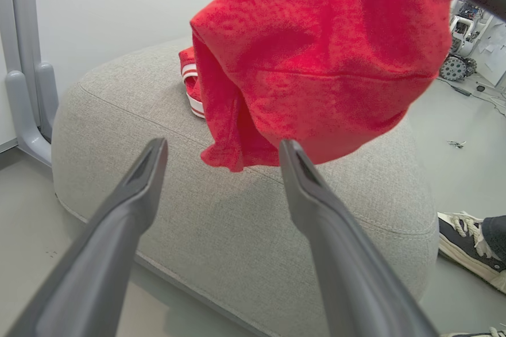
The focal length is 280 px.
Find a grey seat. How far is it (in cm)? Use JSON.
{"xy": [223, 243], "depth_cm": 33.6}
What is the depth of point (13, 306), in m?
0.422
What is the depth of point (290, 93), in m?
0.152
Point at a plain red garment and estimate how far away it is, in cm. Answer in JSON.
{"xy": [320, 39], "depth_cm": 14.1}
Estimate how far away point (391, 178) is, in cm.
33.0
